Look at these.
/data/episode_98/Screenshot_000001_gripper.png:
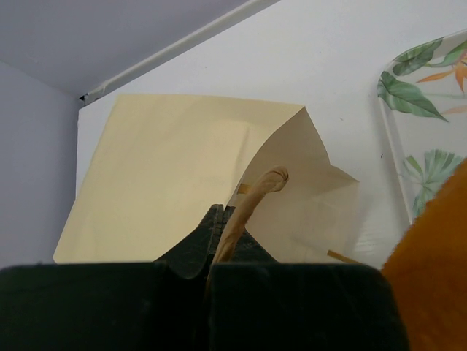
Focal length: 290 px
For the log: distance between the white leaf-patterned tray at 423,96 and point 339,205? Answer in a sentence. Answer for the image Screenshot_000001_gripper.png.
The distance is about 138 millimetres.

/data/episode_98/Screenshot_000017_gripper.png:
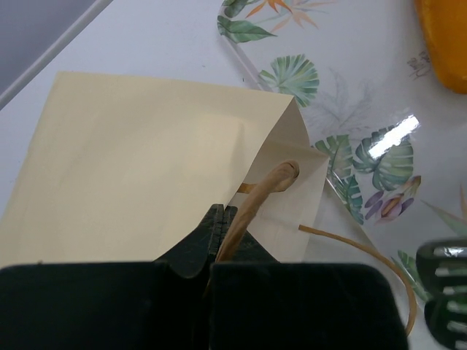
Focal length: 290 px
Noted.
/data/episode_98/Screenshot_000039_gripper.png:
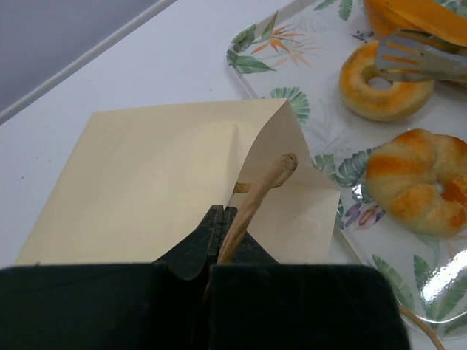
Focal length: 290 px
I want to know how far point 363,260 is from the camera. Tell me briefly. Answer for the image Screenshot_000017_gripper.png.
Depth: 271 millimetres.

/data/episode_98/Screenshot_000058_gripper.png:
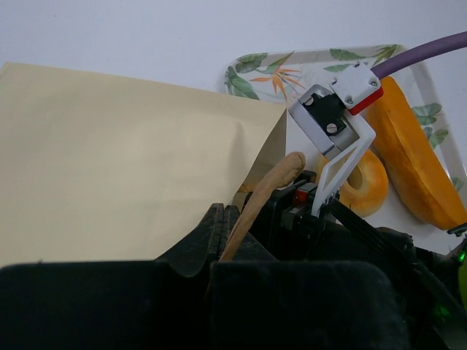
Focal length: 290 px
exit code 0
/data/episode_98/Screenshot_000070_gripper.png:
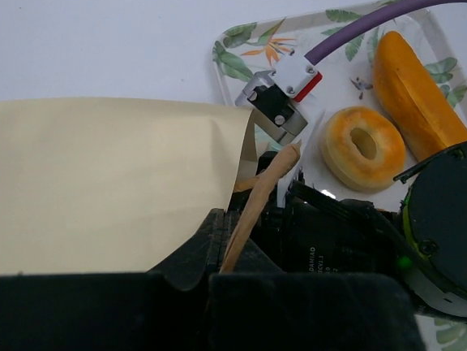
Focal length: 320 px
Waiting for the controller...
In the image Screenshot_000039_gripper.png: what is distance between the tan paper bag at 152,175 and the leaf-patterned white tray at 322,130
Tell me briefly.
Estimated: 229 millimetres.

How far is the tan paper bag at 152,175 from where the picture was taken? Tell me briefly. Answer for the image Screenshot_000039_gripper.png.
Approximately 219 millimetres.

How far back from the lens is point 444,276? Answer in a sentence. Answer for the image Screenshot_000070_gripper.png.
The depth is 101 millimetres.

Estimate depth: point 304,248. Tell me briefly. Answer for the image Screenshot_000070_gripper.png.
169 millimetres.

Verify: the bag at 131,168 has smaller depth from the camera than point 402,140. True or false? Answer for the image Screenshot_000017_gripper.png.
true

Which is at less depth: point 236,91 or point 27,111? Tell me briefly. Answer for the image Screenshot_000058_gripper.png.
Going with point 27,111.

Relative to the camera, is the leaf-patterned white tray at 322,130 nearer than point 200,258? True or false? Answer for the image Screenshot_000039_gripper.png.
false

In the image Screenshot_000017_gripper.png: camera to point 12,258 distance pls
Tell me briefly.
Close to 258 millimetres.

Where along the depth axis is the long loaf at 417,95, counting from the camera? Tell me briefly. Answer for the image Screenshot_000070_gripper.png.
330 millimetres from the camera.

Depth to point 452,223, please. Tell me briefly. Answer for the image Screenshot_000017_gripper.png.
Around 253 millimetres.

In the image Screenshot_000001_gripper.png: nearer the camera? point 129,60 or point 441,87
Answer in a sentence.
Point 441,87 is closer.

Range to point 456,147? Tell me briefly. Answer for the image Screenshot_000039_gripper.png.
Roughly 283 millimetres from the viewpoint.

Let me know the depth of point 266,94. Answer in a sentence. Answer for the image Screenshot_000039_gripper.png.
I'd estimate 399 millimetres.

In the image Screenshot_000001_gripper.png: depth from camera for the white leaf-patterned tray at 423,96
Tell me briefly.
Maybe 284 millimetres.

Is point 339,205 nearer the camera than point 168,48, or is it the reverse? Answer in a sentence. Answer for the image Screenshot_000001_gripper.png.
The nearer one is point 339,205.

